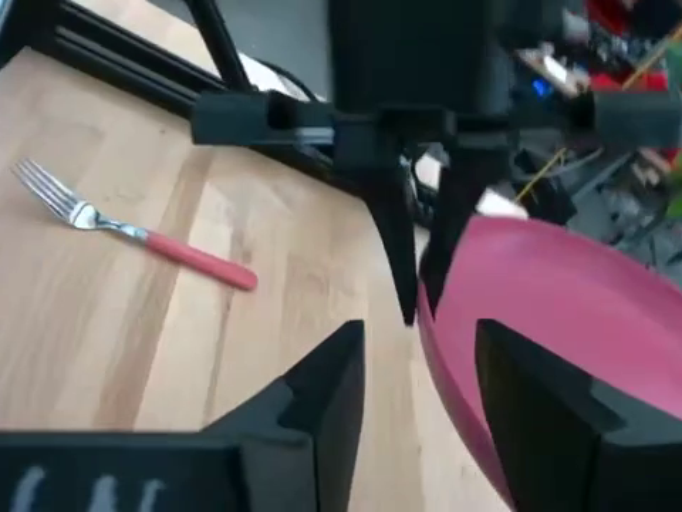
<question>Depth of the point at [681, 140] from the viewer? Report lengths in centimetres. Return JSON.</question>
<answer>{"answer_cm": 14.8}</answer>
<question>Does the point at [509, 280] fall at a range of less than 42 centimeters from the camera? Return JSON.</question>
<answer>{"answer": true}</answer>
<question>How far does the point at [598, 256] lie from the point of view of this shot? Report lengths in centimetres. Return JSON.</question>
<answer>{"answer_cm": 24.9}</answer>
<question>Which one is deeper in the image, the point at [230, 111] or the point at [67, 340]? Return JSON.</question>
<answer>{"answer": "point at [67, 340]"}</answer>
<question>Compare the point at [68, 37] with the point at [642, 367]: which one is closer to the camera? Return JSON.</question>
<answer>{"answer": "point at [642, 367]"}</answer>
